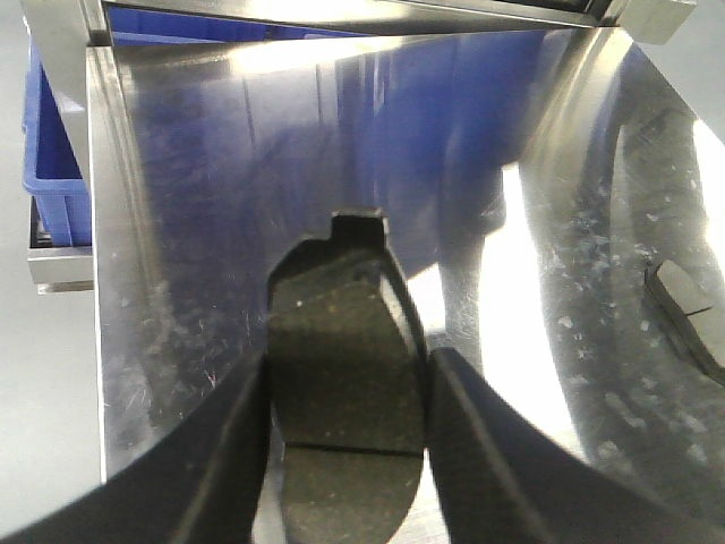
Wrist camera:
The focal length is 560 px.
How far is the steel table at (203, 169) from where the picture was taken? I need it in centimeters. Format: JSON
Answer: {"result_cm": 46.5}
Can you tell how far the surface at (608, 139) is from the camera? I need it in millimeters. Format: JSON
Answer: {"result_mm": 560}
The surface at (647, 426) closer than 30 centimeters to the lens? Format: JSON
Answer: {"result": false}
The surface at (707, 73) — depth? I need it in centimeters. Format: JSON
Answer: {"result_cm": 216.6}
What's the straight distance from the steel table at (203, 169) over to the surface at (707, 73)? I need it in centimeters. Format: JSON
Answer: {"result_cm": 235.2}
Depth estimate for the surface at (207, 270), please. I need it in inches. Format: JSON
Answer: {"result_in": 16.1}
